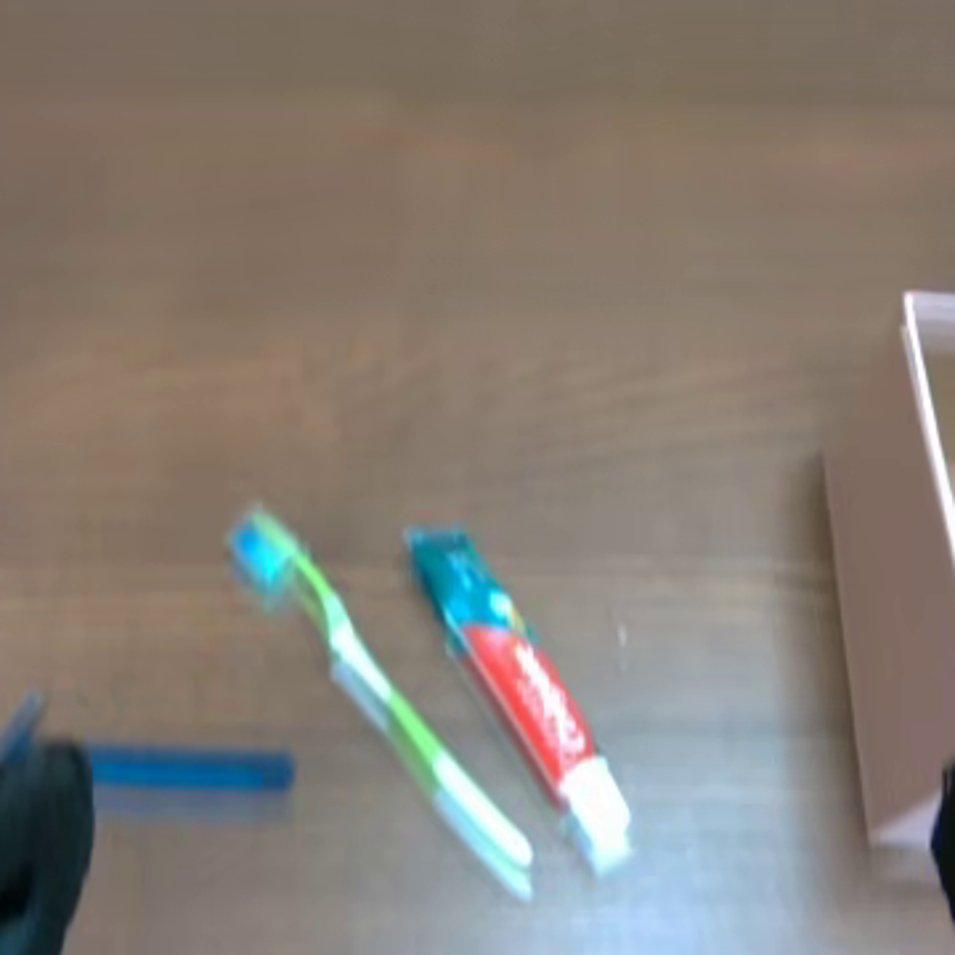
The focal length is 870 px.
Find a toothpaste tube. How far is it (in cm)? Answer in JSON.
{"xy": [492, 640], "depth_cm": 34.2}
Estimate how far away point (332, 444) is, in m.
0.41
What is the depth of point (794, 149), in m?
0.56
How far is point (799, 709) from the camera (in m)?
0.35
